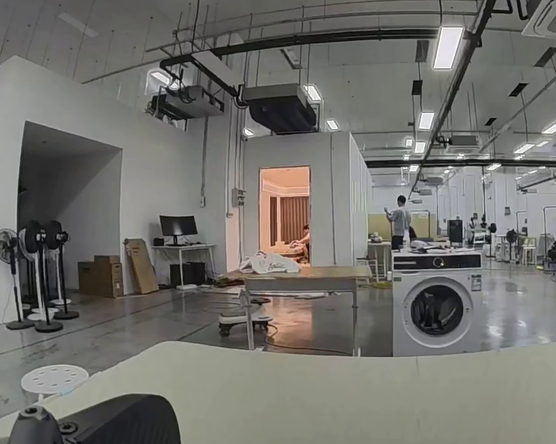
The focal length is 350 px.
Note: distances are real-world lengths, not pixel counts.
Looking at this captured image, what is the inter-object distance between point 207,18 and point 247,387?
7452 millimetres

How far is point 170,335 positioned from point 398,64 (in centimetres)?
796.0

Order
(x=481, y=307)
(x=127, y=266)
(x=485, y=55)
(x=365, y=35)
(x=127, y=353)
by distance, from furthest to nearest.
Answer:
(x=485, y=55)
(x=127, y=266)
(x=365, y=35)
(x=127, y=353)
(x=481, y=307)

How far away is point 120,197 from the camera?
5.53 meters

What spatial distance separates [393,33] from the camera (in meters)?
4.37

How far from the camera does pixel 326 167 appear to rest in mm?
7334

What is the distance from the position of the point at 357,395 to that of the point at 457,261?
4.940 feet

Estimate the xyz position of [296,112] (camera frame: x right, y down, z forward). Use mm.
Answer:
(301, -2059, 6485)

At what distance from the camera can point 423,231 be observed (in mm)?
7792

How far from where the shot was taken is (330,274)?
2276 millimetres

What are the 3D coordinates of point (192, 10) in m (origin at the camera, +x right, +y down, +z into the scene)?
(-1.949, -4.174, 6.280)

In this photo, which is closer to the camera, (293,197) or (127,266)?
(127,266)

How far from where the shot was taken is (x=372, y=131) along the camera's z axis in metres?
9.47

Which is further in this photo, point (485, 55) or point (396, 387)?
point (485, 55)

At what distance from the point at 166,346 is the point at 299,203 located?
658.7 centimetres

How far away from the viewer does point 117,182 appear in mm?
5561

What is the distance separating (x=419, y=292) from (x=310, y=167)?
18.329 feet

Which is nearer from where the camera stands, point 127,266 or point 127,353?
point 127,353

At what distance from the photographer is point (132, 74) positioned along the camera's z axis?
26.375ft

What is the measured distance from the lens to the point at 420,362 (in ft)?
3.33

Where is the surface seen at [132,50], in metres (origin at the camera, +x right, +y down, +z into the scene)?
(-3.725, -4.008, 7.601)

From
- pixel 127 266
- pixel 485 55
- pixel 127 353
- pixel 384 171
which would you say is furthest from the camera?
pixel 384 171

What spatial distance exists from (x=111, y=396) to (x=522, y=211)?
30.592ft
